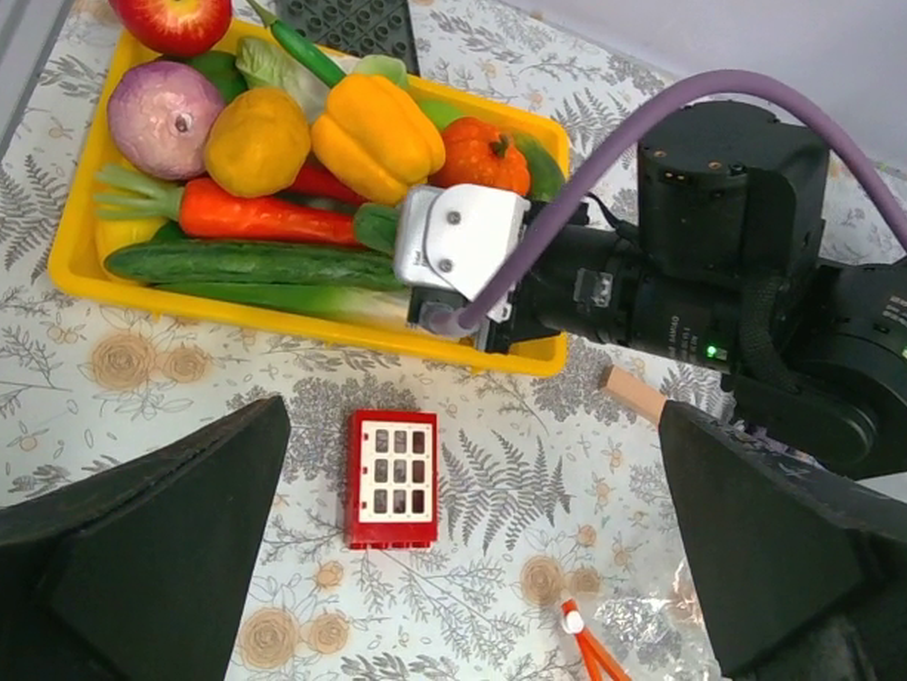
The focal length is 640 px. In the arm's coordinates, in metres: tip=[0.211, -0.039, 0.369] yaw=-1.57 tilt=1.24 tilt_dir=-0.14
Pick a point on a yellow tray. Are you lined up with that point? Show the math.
Yellow tray: pixel (536, 359)
Where the gripper would land if it went straight down: (290, 509)
Gap right in the picture ≈ 0.179 m
Gap up in the picture ≈ 0.122 m
Picture right, in the arm's axes = (cos(yaw), sin(yaw)) = (cos(-1.57), sin(-1.57)) = (0.001, -1.000)
Picture up, in the arm's axes = (-sin(yaw), cos(yaw)) = (1.000, 0.001)
Move = gap right * picture right + gap up * picture up = 0.179 * (0.001, -1.000) + 0.122 * (1.000, 0.001) = (0.122, -0.179) m
Goal = tip + move = (0.211, -0.039) + (0.122, -0.179) = (0.333, -0.218) m
Length of the move = sqrt(0.122^2 + (-0.179)^2) = 0.217 m
Lined up (within 0.02 m)? 0.217 >= 0.02, so no
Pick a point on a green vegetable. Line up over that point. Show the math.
Green vegetable: pixel (157, 262)
Where the gripper would land if it went straight down: (290, 509)
Gap right in the picture ≈ -0.106 m
Gap up in the picture ≈ 0.143 m
Picture right, in the arm's axes = (cos(yaw), sin(yaw)) = (cos(-1.57), sin(-1.57)) = (0.001, -1.000)
Picture up, in the arm's axes = (-sin(yaw), cos(yaw)) = (1.000, 0.001)
Move = gap right * picture right + gap up * picture up = -0.106 * (0.001, -1.000) + 0.143 * (1.000, 0.001) = (0.143, 0.106) m
Goal = tip + move = (0.211, -0.039) + (0.143, 0.106) = (0.354, 0.067) m
Length of the move = sqrt(0.143^2 + 0.106^2) = 0.178 m
Lined up before moving (within 0.02 m)? 0.178 >= 0.02, so no
